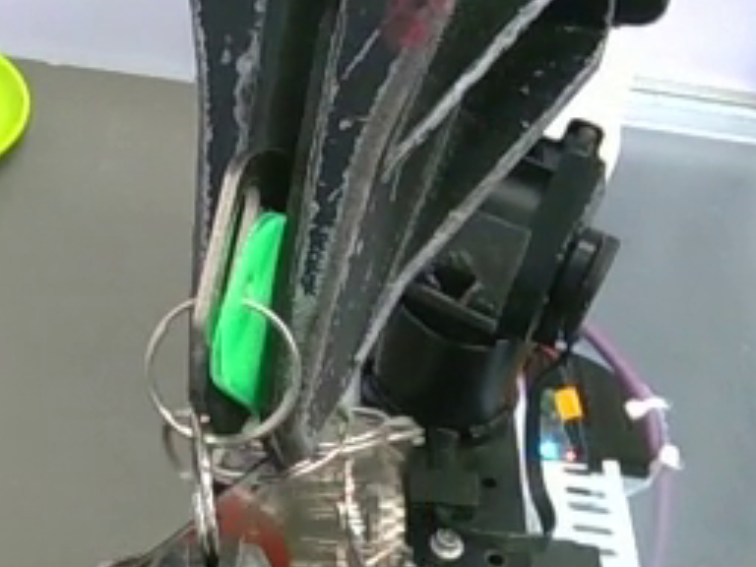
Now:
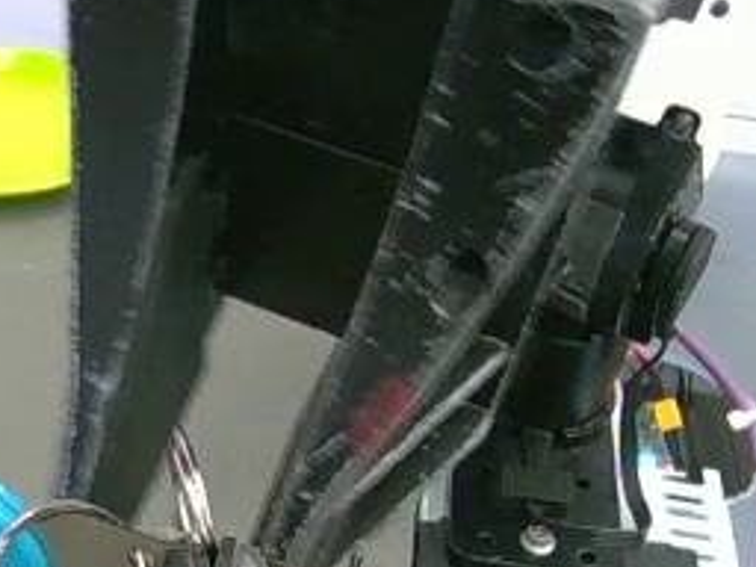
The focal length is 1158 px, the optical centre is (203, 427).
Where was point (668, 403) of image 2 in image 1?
[569, 392]
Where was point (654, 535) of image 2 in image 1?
[558, 533]
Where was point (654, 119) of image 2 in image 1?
[558, 134]
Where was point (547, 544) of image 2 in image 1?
[456, 549]
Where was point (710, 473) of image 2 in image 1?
[610, 465]
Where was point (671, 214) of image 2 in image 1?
[577, 228]
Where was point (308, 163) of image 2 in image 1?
moved
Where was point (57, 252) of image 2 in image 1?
out of view
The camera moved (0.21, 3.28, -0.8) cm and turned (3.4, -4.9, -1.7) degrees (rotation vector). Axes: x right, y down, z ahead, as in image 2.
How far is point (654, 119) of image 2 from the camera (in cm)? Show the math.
Match in image 1: (558, 134)
Lens distortion: small
With the camera's turn undone = (558, 134) rotated by (-3.4, 4.9, 1.7) degrees = (672, 211)
Parallax in y = 211 - 119 = 92 px
Pixels from centre = 211 - 427 = -216 px
Depth = (focal length * move down - pixels from centre * move ahead) / parallax = (1158 * 3.28 - (-216) * (-0.8)) / 92 = (3798.24 - 172.8) / 92 = 3625.44 / 92 = 39.4 cm
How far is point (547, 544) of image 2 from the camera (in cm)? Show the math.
Match in image 1: (456, 549)
Lens distortion: small
With the camera's turn undone = (456, 549) rotated by (-3.4, 4.9, 1.7) degrees = (560, 632)
Parallax in y = 632 - 544 = 88 px
Pixels from centre = 632 - 427 = 205 px
Depth = (focal length * move down - pixels from centre * move ahead) / parallax = (1158 * 3.28 - 205 * (-0.8)) / 88 = (3798.24 - (-164)) / 88 = 3962.24 / 88 = 45.0 cm
